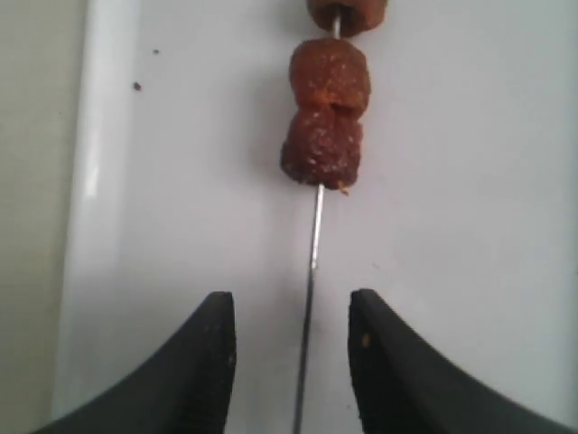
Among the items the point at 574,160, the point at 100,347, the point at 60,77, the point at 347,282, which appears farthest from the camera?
the point at 60,77

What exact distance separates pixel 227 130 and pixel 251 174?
0.064 feet

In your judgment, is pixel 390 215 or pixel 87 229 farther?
pixel 87 229

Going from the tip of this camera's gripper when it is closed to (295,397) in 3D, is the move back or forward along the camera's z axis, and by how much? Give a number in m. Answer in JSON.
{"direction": "forward", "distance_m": 0.025}

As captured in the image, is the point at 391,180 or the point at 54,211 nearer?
the point at 391,180

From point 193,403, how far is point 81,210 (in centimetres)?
12.4

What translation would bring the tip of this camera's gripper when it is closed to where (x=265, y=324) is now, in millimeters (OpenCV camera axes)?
(-9, 8, 31)

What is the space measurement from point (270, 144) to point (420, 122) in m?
0.05

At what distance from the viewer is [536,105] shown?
12.4cm

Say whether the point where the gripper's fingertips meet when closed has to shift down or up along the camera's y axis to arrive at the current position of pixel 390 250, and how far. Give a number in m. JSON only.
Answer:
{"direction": "up", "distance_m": 0.018}

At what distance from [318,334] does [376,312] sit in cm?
4.7

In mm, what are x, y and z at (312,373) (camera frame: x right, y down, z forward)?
(8, 56, 143)

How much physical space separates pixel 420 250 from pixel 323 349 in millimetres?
44

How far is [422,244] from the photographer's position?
0.438ft

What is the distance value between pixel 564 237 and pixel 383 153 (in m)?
0.05

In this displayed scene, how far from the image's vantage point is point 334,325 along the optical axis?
0.465ft

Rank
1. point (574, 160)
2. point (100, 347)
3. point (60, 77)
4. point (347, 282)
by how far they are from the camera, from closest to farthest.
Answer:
point (574, 160)
point (347, 282)
point (100, 347)
point (60, 77)

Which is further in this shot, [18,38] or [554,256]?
[18,38]

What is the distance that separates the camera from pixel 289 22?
0.15 metres

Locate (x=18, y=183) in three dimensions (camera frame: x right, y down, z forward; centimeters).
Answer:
(-12.2, -0.8, 20.5)

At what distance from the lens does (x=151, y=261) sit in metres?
0.17

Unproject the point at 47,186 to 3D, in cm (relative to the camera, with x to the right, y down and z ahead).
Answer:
(-10.5, -0.6, 19.7)

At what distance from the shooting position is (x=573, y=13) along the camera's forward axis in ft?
0.40

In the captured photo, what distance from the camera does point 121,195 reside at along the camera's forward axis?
179 millimetres

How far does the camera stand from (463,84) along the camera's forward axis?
0.13 meters

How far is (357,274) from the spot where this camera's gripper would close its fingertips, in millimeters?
30

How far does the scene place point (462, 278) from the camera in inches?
5.06
